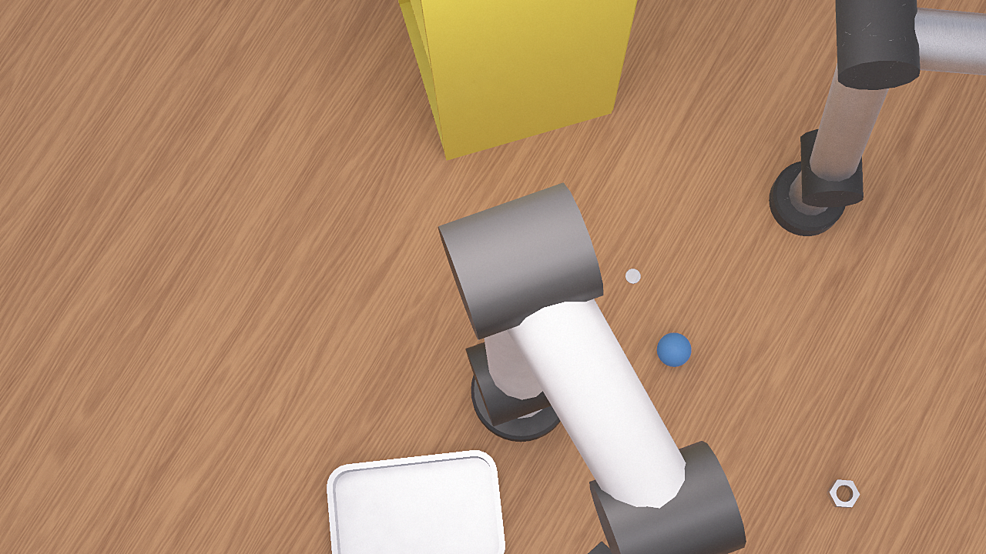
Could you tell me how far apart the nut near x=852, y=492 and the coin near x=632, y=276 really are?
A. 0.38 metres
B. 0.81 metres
A
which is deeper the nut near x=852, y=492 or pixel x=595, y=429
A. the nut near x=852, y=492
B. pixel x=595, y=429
A
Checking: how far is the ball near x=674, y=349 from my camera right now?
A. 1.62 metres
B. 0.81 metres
A
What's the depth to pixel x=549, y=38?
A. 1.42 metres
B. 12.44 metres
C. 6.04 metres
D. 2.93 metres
A
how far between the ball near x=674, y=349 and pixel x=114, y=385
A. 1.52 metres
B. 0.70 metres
B
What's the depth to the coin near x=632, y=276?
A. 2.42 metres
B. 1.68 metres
B
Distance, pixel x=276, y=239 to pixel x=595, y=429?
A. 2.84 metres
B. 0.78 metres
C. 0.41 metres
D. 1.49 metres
B
